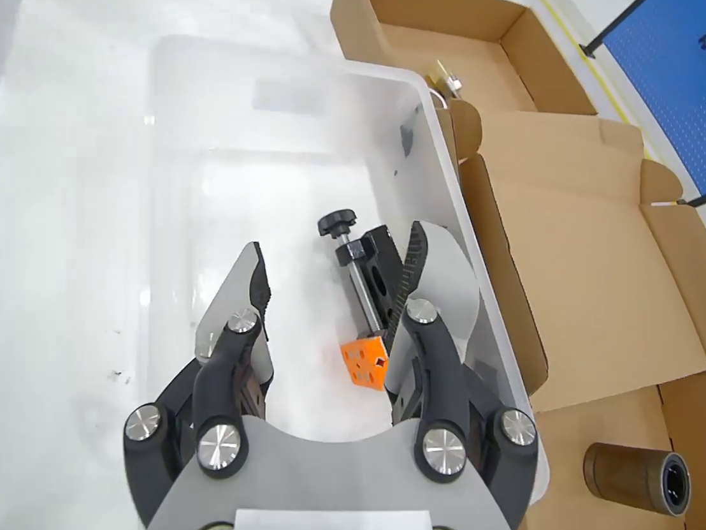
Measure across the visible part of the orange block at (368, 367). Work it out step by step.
Actual span ≈ 3.7 cm
Endpoints: (359, 338), (376, 390)
Span in the image = √((376 - 359)² + (390 - 338)²) = 55 px
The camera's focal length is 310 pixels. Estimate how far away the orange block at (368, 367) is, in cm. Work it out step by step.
Depth = focal length × actual span / span in the image = 310 × 3.7 / 55 = 20.9 cm
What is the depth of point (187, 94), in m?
0.228
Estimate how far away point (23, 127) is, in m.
0.232
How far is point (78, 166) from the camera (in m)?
0.235
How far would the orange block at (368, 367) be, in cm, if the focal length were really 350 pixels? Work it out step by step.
Depth = focal length × actual span / span in the image = 350 × 3.7 / 55 = 23.5 cm
